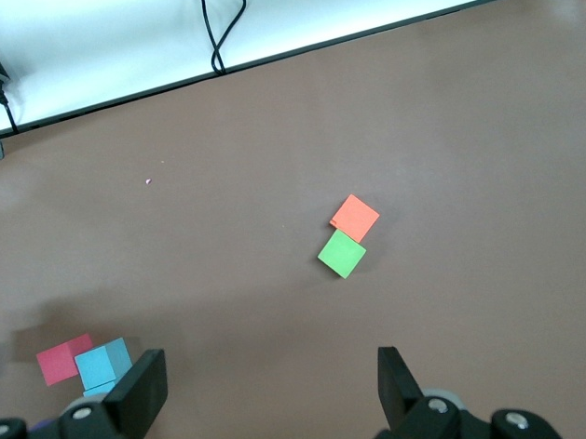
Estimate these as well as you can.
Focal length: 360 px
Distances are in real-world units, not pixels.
How long would a straight line from the spot at (533, 404) to the spot at (186, 414) be? Round it.
62 centimeters.
Compute the depth of the spot at (532, 67) in camera coordinates. Round it.
64 centimeters.
Checking: how far is the spot at (103, 377) from my camera right now? Round it.
62 centimeters.
need distance the spot at (532, 67) to the spot at (81, 197)
Round it.
87 centimeters.
How far does the spot at (533, 94) sit from the spot at (103, 377)? Round it.
91 centimeters.
What's the z-distance of the spot at (279, 296) from the camera? Round it.
66 centimeters.
Looking at this photo, what's the depth of the spot at (81, 197)? Round it.
70 centimeters.
